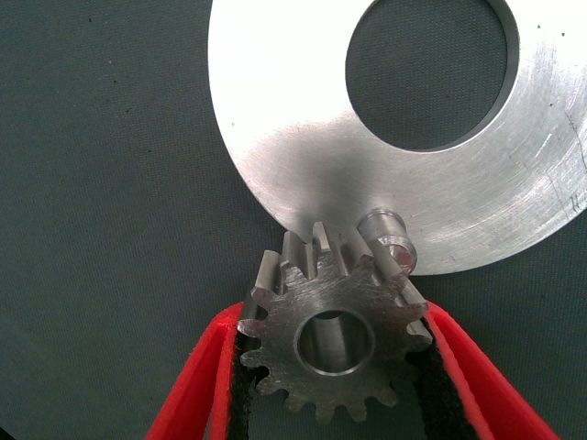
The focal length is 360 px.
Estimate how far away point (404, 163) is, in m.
0.12
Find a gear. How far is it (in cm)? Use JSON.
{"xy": [310, 292], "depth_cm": 7.2}
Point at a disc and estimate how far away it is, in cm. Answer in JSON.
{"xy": [475, 199], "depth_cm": 11.7}
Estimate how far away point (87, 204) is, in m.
0.14
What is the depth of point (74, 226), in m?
0.14
